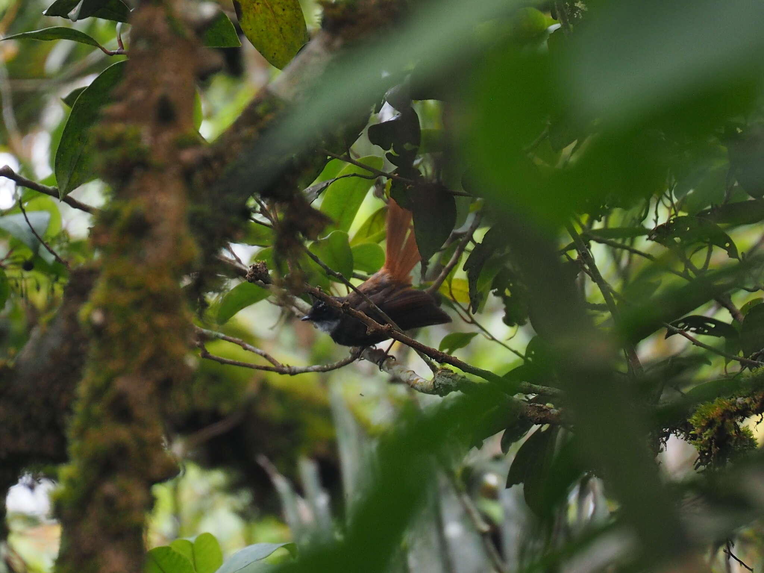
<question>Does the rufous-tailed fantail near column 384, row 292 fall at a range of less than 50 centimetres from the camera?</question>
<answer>no</answer>
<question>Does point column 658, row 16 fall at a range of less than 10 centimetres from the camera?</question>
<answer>no</answer>
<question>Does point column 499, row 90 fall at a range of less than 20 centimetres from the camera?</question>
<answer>no</answer>
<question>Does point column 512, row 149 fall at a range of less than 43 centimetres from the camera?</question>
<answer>yes</answer>
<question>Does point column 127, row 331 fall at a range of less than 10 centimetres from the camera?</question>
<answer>no</answer>
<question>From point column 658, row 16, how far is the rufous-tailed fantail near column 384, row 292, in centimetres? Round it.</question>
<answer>45 centimetres</answer>
